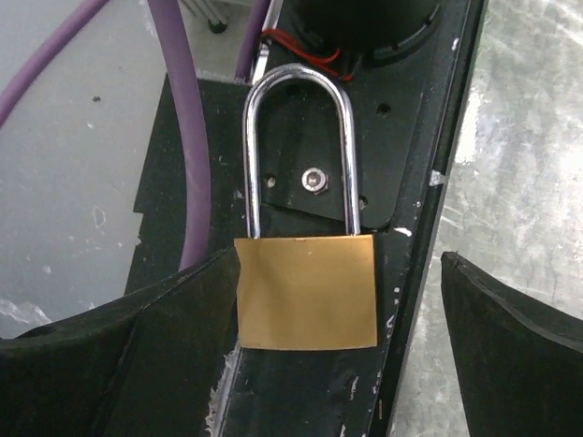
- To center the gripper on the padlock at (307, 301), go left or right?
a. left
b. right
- a. left
